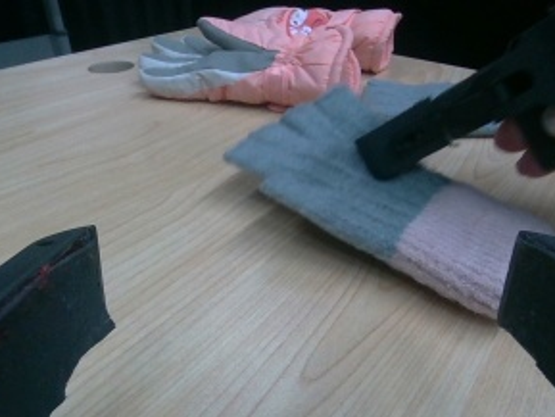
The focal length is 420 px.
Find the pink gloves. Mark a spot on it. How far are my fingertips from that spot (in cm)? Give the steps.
Where the fingertips would meet: at (298, 258), depth ≈ 11.4 cm
Pink gloves: at (289, 52), depth ≈ 34.1 cm
Forward = object depth - fingertip depth = 34.1 - 11.4 = 22.7 cm
Right of the fingertips ≈ 1.2 cm
Down from the fingertips ≈ -15.4 cm
Total distance = √(forward² + right² + down²) = √(22.7² + 1.2² + (-15.4)²) = 27.5 cm
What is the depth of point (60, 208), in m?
0.233
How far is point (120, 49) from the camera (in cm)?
52.3
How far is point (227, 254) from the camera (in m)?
0.201
